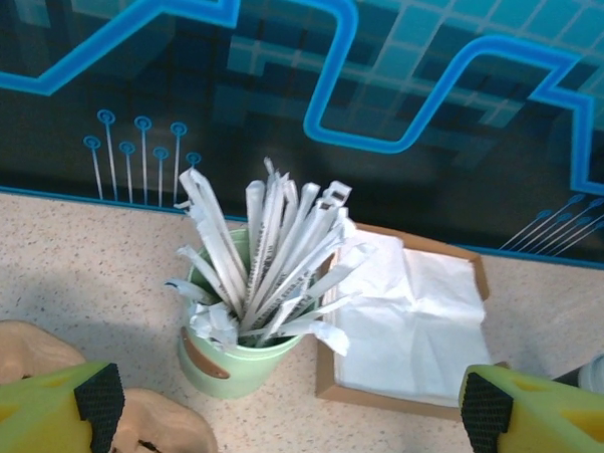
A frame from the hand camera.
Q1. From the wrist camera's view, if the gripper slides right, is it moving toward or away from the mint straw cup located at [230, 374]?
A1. away from

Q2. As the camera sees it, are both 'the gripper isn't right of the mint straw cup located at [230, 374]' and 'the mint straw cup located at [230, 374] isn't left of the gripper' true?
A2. no

